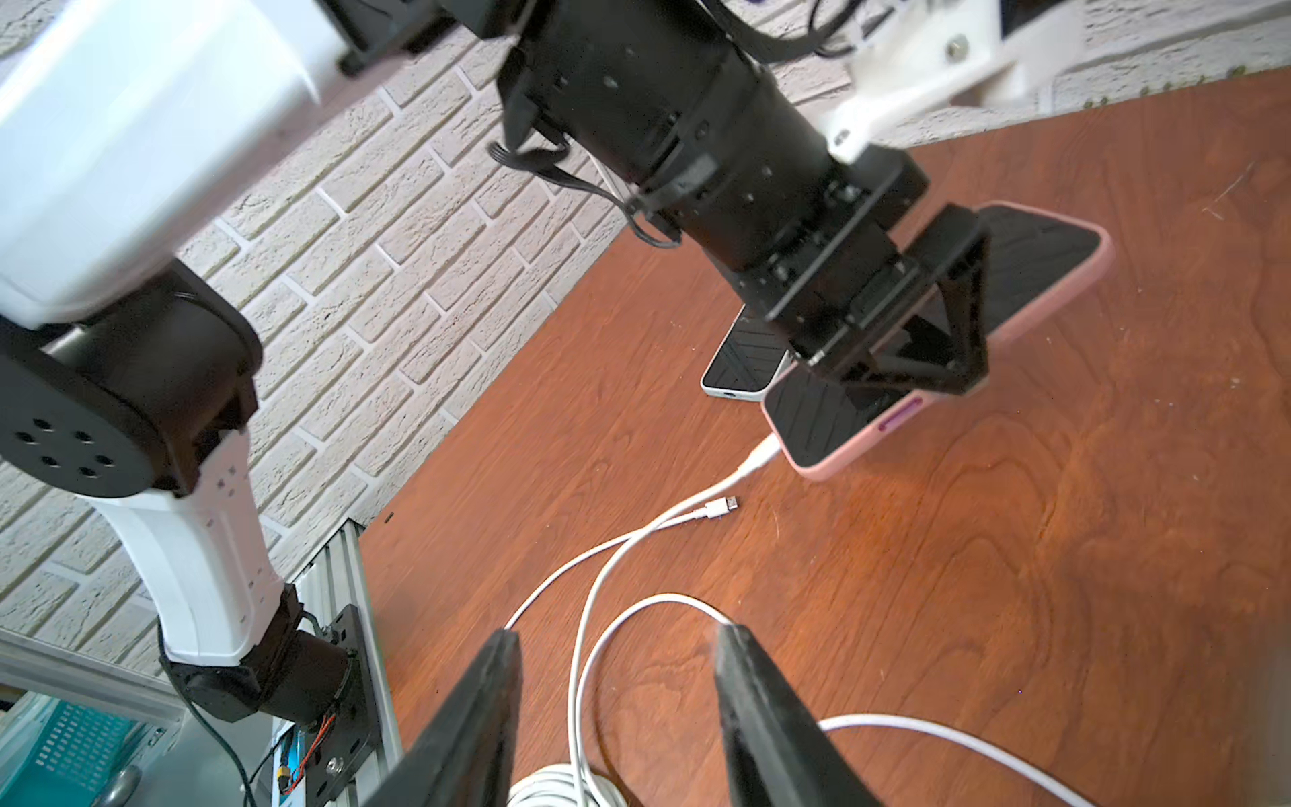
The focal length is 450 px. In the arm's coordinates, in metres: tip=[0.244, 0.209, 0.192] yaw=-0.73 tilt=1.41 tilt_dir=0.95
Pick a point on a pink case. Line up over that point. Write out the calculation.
Pink case: pixel (1091, 270)
Going straight down, the gripper lands: below the picture
Offset right in the picture ≈ 0.174 m
Offset up in the picture ≈ 0.134 m
Picture right, in the arm's axes = (cos(yaw), sin(yaw)) = (cos(-0.73), sin(-0.73)) = (0.745, -0.667)
Picture up, in the arm's axes = (-sin(yaw), cos(yaw)) = (0.667, 0.745)
Move = offset right * picture right + offset up * picture up = 0.174 * (0.745, -0.667) + 0.134 * (0.667, 0.745) = (0.219, -0.016) m
Target = tip + move = (0.244, 0.209) + (0.219, -0.016) = (0.463, 0.193) m
Distance to move = sqrt(0.219^2 + (-0.016)^2) = 0.220 m
Already lined up (within 0.02 m)? 0.220 >= 0.02, so no
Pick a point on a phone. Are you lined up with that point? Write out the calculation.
Phone: pixel (1051, 253)
Going straight down, the gripper lands: below the picture
Offset right in the picture ≈ 0.170 m
Offset up in the picture ≈ 0.149 m
Picture right, in the arm's axes = (cos(yaw), sin(yaw)) = (cos(-0.73), sin(-0.73)) = (0.745, -0.667)
Picture up, in the arm's axes = (-sin(yaw), cos(yaw)) = (0.667, 0.745)
Move = offset right * picture right + offset up * picture up = 0.170 * (0.745, -0.667) + 0.149 * (0.667, 0.745) = (0.226, -0.002) m
Target = tip + move = (0.244, 0.209) + (0.226, -0.002) = (0.470, 0.207) m
Distance to move = sqrt(0.226^2 + (-0.002)^2) = 0.226 m
Lined up (within 0.02 m)? 0.226 >= 0.02, so no
